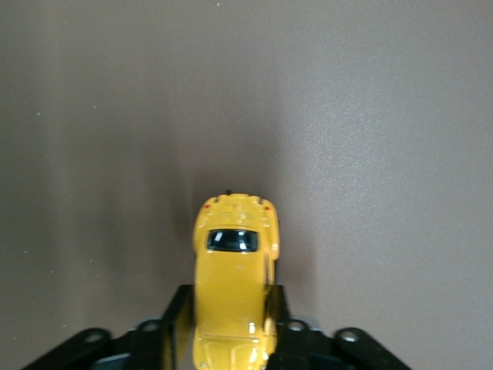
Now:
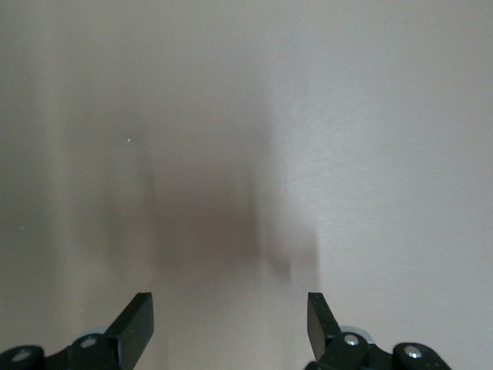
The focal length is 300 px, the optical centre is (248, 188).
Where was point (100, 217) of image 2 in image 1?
[180, 93]
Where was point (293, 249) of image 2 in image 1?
[400, 130]
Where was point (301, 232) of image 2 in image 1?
[411, 110]
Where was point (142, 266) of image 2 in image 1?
[226, 149]
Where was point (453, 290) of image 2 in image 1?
out of view
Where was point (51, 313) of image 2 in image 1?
[120, 203]
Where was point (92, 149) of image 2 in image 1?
[174, 14]
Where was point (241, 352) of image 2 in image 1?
[334, 251]
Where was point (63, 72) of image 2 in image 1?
out of view
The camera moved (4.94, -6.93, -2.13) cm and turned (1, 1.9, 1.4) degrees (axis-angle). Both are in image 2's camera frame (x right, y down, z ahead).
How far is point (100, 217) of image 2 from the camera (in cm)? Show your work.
In image 1: (180, 93)
Lens distortion: small
With the camera's turn undone = (180, 93) rotated by (-1, -1.9, -1.4) degrees = (168, 100)
Shift in y = 100 - 217 = -117 px
Pixels from centre = 100 - 188 = -88 px
Depth = (focal length · move down - pixels from centre · move ahead) / shift = (300 · (-6.93) - (-88) · (-2.13)) / (-117) = (-2079 - 187.44) / (-117) = -2266.44 / (-117) = 19.4 cm
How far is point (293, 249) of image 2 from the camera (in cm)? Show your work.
In image 1: (400, 130)
Lens distortion: small
With the camera's turn undone = (400, 130) rotated by (-1, -1.9, -1.4) degrees = (386, 133)
Shift in y = 133 - 249 = -116 px
Pixels from centre = 133 - 188 = -55 px
Depth = (focal length · move down - pixels from centre · move ahead) / shift = (300 · (-6.93) - (-55) · (-2.13)) / (-116) = (-2079 - 117.15) / (-116) = -2196.15 / (-116) = 18.9 cm
